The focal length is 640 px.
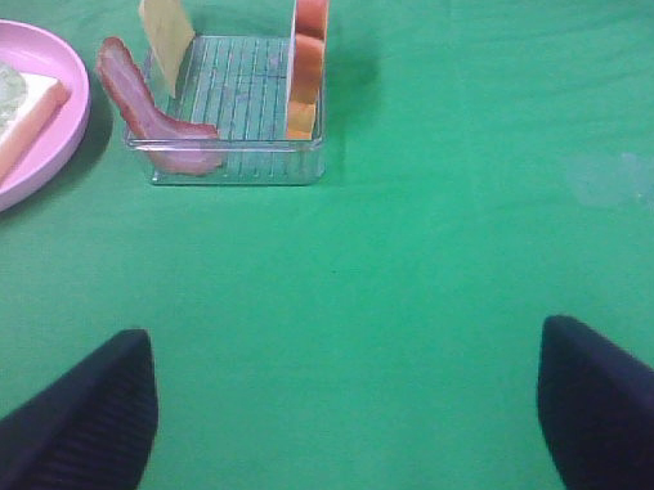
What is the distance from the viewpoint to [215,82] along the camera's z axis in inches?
20.54

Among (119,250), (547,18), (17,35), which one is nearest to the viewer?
(119,250)

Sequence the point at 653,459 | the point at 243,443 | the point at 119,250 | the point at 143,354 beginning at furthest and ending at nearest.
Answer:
the point at 119,250, the point at 243,443, the point at 143,354, the point at 653,459

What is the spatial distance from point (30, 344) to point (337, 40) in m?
0.34

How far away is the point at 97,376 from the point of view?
0.10 m

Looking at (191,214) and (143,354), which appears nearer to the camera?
(143,354)

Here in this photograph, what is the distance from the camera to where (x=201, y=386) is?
0.37 meters

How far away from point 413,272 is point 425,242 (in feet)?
0.08

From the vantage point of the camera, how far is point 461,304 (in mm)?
402

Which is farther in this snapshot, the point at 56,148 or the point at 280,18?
the point at 280,18

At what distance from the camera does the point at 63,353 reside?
0.39 meters

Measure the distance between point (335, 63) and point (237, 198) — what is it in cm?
16.4

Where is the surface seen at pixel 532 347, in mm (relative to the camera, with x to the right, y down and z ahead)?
(121, 61, 385)

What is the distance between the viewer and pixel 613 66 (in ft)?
1.75

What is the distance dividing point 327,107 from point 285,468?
0.28 m

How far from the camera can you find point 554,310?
400 millimetres

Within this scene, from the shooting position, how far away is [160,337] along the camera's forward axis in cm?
39.0

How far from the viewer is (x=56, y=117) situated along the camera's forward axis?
1.615ft

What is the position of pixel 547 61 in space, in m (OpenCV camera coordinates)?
(0.188, -0.157, 0.538)

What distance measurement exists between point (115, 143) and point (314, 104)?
15.6cm

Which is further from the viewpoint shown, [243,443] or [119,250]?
[119,250]

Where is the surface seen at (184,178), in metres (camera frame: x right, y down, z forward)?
(-0.101, -0.048, 0.458)

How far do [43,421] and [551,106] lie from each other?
48.9 centimetres
